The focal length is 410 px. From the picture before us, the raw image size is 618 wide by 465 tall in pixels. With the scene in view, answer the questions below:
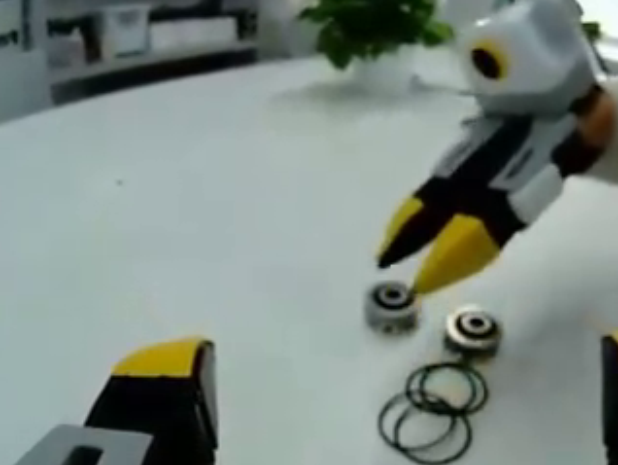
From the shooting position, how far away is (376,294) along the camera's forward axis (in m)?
0.30

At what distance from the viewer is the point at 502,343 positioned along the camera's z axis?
27.1cm

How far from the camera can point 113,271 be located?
1.181 feet

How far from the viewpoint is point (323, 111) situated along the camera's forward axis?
31.88 inches

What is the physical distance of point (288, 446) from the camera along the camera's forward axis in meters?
0.22

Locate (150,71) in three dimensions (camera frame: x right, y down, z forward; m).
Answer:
(-1.137, -1.028, 2.550)

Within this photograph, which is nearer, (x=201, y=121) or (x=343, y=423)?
(x=343, y=423)

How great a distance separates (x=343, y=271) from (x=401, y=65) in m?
0.68

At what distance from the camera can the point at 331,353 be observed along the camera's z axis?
0.28 metres

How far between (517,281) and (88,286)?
0.38 m

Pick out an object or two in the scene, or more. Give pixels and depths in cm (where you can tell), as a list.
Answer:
- rings (432, 413)
- potted plant (372, 20): 79.2 cm

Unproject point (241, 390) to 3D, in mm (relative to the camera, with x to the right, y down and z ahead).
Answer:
(-47, 103, 256)

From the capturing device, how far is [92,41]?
2.04 meters

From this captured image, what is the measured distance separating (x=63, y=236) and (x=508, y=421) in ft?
1.46

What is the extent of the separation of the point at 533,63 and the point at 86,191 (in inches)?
20.85

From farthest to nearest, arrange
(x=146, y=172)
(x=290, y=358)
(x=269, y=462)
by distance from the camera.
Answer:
(x=146, y=172) > (x=290, y=358) > (x=269, y=462)

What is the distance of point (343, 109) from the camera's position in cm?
82.3

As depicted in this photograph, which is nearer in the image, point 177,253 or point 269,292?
point 269,292
